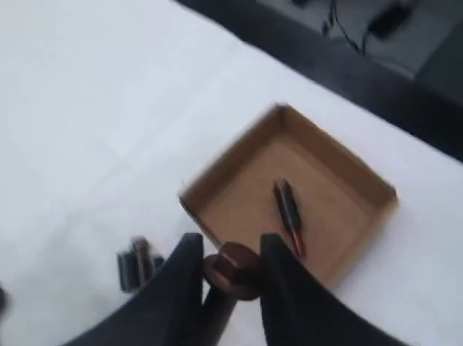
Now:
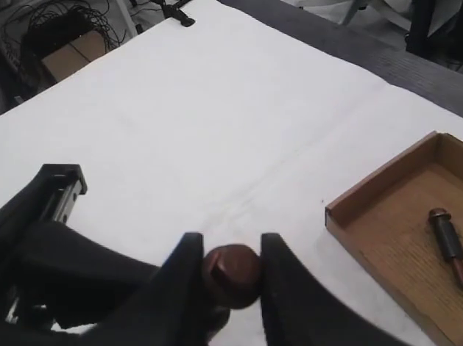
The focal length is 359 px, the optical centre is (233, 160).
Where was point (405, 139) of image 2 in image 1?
[258, 110]
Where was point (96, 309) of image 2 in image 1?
moved
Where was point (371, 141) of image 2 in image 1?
[226, 114]
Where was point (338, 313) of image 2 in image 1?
on the gripper
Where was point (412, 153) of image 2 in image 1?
[256, 129]
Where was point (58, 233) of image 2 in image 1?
moved
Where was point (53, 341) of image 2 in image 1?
moved
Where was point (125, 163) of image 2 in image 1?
out of view
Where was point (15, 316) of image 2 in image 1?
out of view
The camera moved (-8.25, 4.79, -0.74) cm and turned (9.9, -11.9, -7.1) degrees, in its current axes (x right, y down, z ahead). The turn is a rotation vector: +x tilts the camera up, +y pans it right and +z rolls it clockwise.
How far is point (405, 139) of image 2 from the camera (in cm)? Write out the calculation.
Same point in image 1: (258, 110)
Lens distortion: small
Corrected for the turn = (258, 110) rotated by (-9.9, 11.9, 7.1) degrees = (337, 180)
Parallax in x = 337 - 405 = -68 px
Pixels from centre = 337 - 233 = 104 px
Depth = (focal length · move right - pixels from centre · move ahead) / parallax = (359 · (-8.25) - 104 · (-0.74)) / (-68) = (-2961.75 - (-76.96)) / (-68) = -2884.79 / (-68) = 42.4 cm
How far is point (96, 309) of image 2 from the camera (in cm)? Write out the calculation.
Same point in image 1: it moved, so can't triangulate
Estimated depth ≈ 14.6 cm
